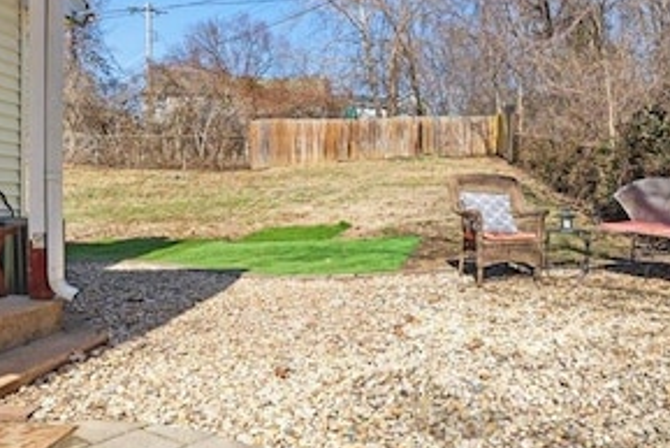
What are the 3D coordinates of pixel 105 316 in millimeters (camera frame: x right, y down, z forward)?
(-1385, 570, 4425)

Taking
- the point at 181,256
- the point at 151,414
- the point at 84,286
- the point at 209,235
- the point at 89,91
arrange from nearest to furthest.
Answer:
the point at 151,414, the point at 84,286, the point at 181,256, the point at 209,235, the point at 89,91

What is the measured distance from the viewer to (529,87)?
14832mm

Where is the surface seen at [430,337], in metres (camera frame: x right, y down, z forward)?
(0.54, 0.62, 3.70)

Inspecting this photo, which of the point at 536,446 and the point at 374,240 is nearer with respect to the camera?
the point at 536,446

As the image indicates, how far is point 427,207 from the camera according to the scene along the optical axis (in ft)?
33.3

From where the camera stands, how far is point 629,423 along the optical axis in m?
2.51

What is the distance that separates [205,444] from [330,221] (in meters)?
7.43

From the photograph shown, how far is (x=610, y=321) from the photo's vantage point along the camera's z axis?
3966mm

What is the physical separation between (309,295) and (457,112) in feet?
55.2

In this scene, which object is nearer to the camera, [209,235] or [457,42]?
[209,235]

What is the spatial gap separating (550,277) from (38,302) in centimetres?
374

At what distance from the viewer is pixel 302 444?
97.8 inches

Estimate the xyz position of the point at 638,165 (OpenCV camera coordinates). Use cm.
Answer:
(340, -65, 716)

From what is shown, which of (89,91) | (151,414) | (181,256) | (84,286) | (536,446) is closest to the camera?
(536,446)

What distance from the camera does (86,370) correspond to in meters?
3.35

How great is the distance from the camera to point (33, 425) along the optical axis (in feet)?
8.84

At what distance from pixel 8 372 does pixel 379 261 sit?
3.95 m

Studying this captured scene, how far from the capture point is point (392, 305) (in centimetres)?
453

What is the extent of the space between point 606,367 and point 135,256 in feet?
18.5

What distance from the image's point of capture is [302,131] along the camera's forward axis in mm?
18427

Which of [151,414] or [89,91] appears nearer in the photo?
[151,414]

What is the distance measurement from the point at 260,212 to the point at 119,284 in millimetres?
5525
